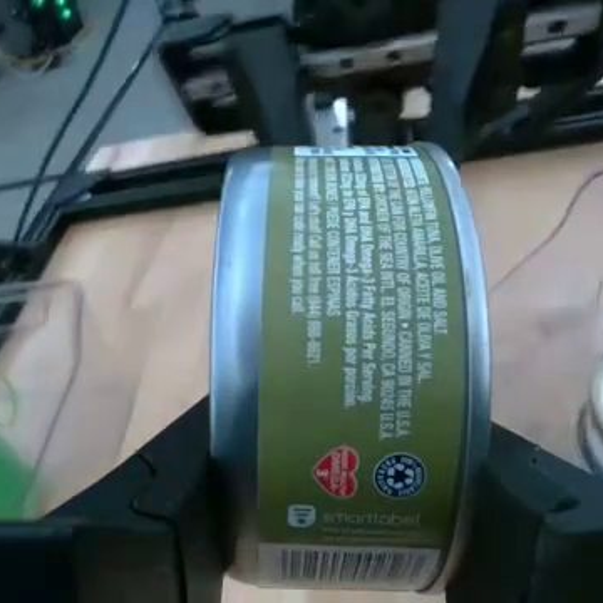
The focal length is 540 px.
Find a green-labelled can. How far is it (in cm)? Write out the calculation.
Location: (347, 360)
Edge pixels: (211, 367), (489, 367)
Span in the image = 489 - 211 = 278 px
Real span: about 3.8 cm
Distance = focal length * real span / span in the image = 540 * 3.8 / 278 = 7.4 cm
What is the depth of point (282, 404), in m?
0.073
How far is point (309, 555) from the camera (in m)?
0.078
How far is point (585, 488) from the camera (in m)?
0.062
